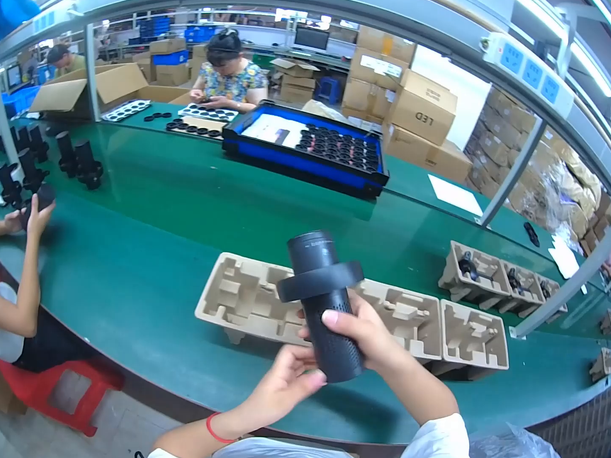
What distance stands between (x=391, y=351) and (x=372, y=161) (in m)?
0.901

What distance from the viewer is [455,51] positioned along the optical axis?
551mm

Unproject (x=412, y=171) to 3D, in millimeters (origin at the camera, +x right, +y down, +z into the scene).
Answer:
(527, -273, 1176)

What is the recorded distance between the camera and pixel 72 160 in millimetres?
595

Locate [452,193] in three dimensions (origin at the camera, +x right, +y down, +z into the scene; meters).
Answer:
(0.704, -0.165, 1.095)

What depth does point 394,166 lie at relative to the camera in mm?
1187

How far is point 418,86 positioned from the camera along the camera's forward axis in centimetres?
124.5

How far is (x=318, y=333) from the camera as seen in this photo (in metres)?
0.271

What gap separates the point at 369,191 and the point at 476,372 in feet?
2.211

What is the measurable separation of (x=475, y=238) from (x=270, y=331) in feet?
4.275

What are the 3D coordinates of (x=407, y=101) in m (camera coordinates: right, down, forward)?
(0.597, -0.718, 1.288)

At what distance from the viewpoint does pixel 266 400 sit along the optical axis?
0.247 metres

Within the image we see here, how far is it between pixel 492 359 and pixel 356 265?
43.6 cm

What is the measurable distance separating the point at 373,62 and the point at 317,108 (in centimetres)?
52.4

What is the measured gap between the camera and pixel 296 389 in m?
0.250

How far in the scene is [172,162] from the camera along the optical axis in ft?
2.633

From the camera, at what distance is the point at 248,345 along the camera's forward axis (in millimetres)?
456
